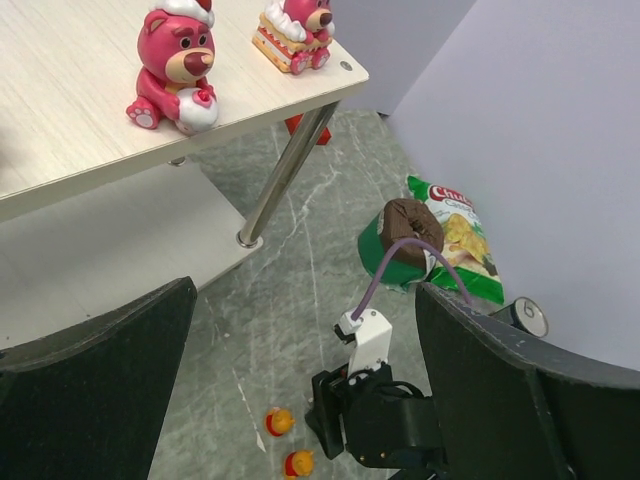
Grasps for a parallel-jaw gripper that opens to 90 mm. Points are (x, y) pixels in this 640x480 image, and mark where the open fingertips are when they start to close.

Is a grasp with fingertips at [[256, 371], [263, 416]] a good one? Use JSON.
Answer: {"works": false, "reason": "finger_hits_object"}

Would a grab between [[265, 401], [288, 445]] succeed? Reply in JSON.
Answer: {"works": true}

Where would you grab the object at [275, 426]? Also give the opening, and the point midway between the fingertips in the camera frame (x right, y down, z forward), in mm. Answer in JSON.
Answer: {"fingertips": [[268, 406], [283, 443]], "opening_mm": 47, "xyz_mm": [-53, 223, 478]}

